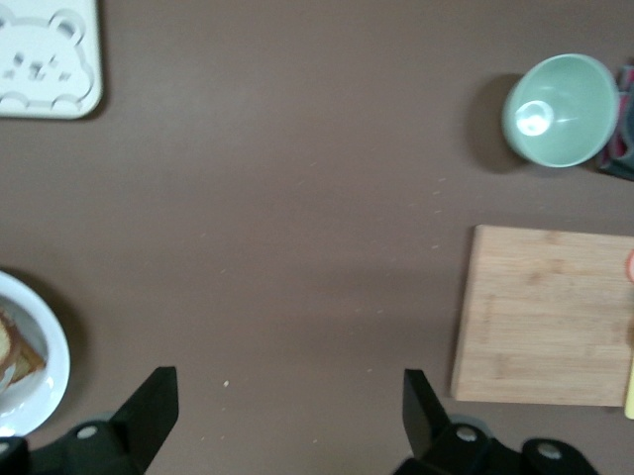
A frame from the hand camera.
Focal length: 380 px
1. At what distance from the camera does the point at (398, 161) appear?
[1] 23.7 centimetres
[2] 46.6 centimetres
2
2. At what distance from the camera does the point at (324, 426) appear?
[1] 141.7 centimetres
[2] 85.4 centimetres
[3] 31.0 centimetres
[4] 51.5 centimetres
4
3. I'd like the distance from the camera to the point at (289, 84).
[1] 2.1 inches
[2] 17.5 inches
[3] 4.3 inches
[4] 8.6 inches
2
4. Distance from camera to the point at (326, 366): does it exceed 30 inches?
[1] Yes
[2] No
2
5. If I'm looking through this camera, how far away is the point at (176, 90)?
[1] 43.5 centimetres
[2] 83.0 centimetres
1
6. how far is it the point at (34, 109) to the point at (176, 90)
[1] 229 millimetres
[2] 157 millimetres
2
